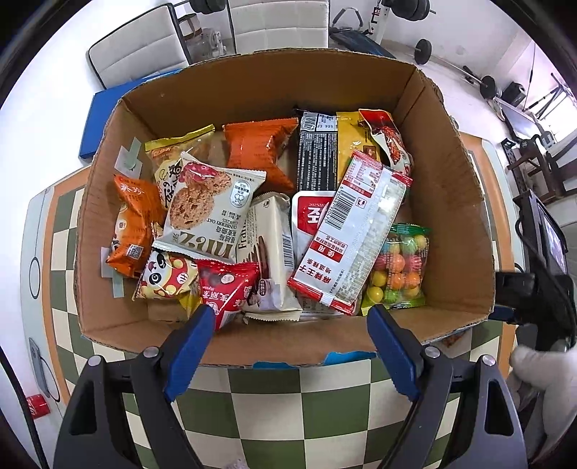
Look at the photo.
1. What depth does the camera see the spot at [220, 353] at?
About 0.13 m.
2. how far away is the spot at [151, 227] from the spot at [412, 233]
About 0.25 m.
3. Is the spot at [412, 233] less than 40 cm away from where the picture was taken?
Yes.
